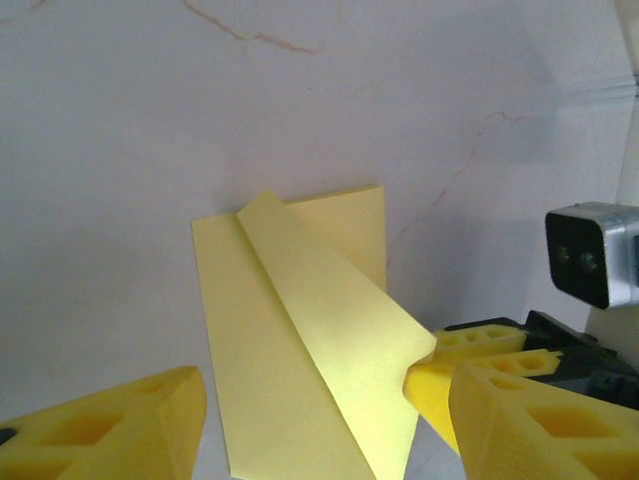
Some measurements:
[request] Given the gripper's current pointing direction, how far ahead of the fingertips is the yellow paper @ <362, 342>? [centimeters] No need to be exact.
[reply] Roughly 6 cm.
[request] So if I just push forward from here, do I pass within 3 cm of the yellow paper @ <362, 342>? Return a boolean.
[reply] False
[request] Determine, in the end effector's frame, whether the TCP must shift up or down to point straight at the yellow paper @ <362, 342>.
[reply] Down.
